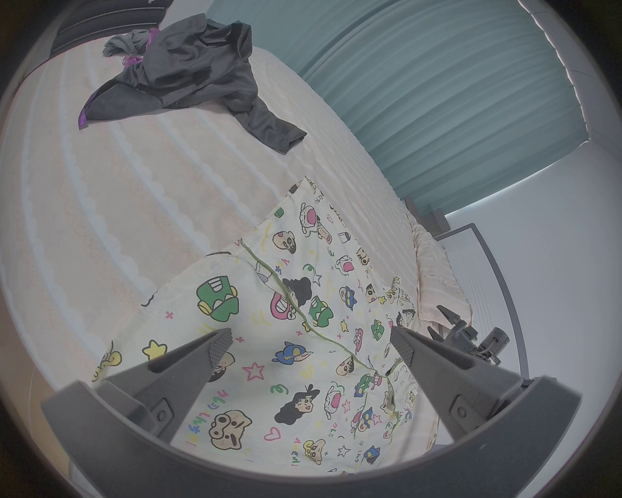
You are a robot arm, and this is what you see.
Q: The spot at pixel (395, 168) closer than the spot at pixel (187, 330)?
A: No
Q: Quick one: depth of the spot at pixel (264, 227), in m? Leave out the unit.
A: 0.227
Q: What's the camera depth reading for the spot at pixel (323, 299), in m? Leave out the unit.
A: 0.264
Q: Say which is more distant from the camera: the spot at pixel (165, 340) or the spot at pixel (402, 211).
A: spot at pixel (402, 211)
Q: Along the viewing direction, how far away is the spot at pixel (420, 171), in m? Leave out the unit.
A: 1.234
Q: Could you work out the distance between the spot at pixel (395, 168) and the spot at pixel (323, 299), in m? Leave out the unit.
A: 1.488
